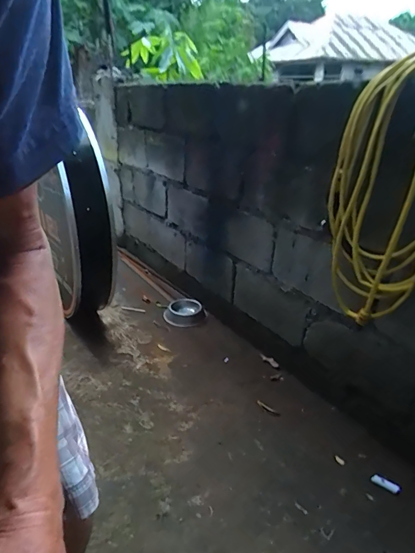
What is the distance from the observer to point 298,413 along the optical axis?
52.34 inches

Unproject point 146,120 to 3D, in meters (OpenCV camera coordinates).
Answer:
(-0.313, -0.783, 2.082)

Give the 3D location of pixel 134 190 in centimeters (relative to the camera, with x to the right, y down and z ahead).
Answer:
(-43.6, -49.9, 236.9)

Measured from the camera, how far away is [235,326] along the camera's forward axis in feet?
5.722

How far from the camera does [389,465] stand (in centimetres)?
112.4

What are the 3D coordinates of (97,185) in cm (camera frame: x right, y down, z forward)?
(-39.6, -32.1, 143.1)

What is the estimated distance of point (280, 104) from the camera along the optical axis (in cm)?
140.2

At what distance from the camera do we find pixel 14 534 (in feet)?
0.690

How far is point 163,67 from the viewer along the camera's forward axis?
246.1 centimetres

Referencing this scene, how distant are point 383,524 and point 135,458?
0.680 m

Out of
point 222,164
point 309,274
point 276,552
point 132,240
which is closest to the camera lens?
point 276,552

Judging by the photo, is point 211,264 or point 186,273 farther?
point 186,273

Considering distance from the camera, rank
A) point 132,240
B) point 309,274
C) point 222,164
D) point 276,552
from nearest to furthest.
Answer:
point 276,552 → point 309,274 → point 222,164 → point 132,240

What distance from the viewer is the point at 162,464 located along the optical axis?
1.083 meters

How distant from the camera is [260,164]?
59.53 inches

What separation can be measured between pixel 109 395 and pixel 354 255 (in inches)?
36.09

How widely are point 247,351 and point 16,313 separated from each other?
137.7 cm

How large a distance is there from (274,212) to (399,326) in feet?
1.895

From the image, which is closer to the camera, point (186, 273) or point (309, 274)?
point (309, 274)

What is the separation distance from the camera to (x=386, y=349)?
1129 millimetres

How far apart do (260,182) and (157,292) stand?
0.863 meters

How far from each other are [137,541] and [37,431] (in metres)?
0.813

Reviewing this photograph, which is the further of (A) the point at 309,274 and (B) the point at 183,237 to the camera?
(B) the point at 183,237
